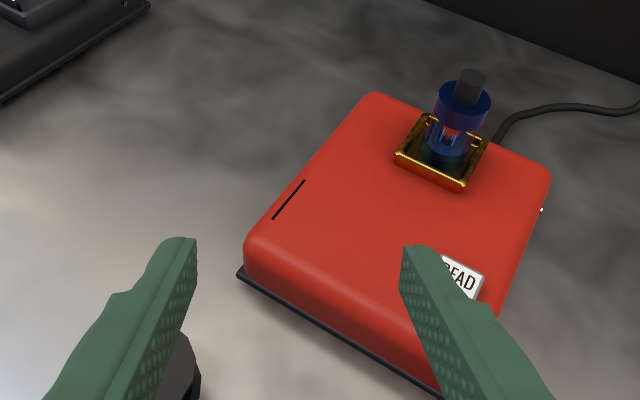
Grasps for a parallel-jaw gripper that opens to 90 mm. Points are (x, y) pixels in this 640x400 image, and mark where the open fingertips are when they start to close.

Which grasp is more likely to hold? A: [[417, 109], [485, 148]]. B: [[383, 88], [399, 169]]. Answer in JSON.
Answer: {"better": "A", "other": "misses"}

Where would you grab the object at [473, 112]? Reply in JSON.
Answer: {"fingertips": [[407, 110], [498, 144]]}

